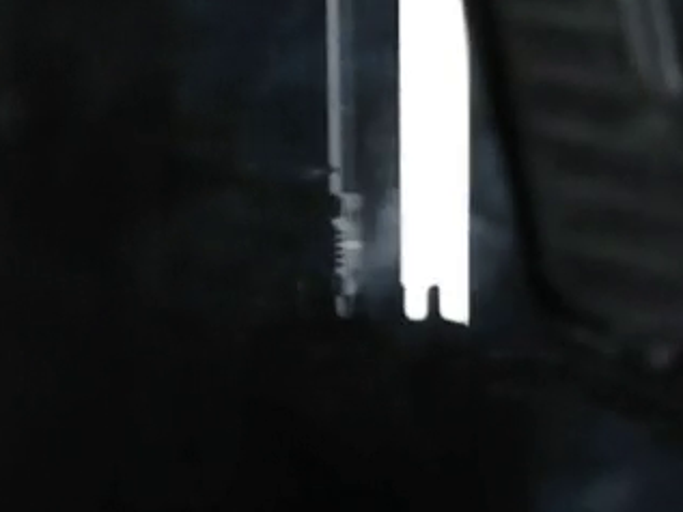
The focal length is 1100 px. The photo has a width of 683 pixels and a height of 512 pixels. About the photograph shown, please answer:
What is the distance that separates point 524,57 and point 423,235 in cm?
1.4

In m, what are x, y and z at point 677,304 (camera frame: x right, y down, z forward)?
(0.021, 0.003, 0.068)

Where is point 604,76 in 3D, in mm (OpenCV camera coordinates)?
(17, -12, 69)

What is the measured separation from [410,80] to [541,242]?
1.5 centimetres

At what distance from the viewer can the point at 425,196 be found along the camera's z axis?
0.076 m

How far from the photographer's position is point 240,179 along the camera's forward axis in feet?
0.249

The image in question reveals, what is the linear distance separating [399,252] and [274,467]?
17 mm

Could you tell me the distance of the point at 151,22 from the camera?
3.01 inches

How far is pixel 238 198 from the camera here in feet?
0.248

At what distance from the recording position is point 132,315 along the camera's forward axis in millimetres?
74

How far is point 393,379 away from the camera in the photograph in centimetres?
7.4

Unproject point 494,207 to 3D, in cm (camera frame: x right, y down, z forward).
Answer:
(1.0, -0.3, 7.5)

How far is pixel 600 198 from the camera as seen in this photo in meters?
0.070

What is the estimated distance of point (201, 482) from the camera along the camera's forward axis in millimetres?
73

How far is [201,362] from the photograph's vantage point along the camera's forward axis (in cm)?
7.4

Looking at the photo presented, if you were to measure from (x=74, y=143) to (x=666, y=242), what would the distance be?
0.040 metres

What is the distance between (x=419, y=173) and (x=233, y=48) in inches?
0.61

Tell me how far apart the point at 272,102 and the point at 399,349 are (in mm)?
19
